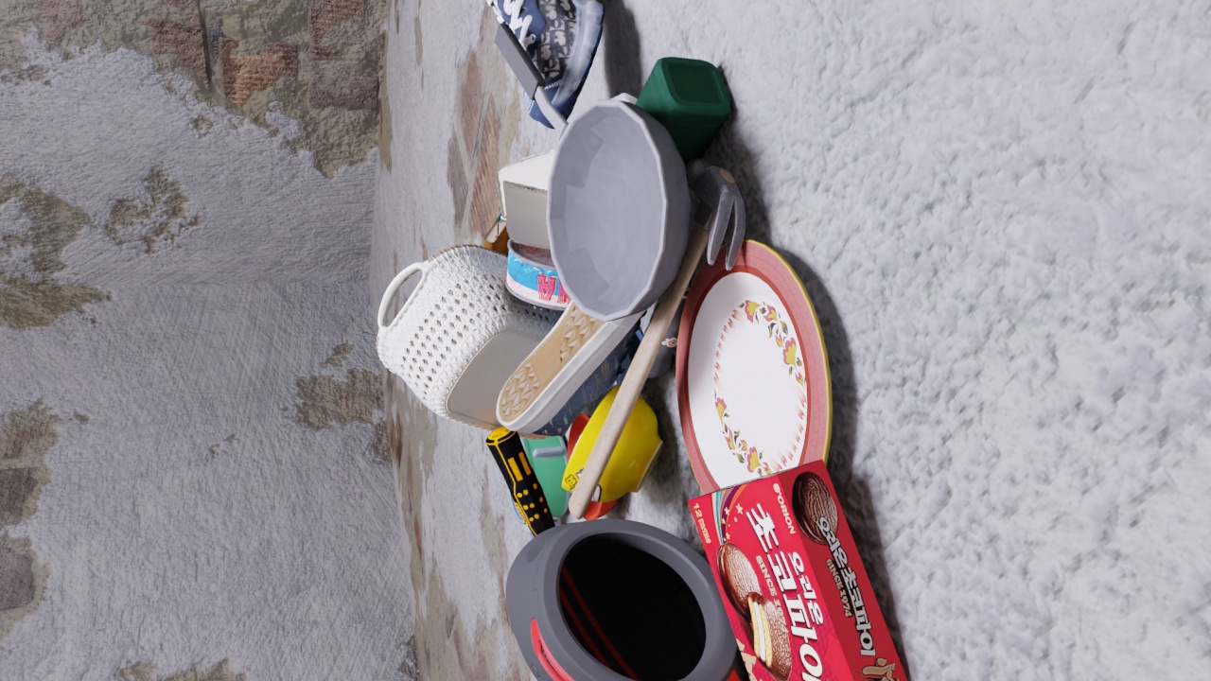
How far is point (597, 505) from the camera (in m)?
0.968
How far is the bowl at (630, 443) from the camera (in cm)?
84.9
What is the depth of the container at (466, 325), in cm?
98.2
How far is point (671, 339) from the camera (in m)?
0.776
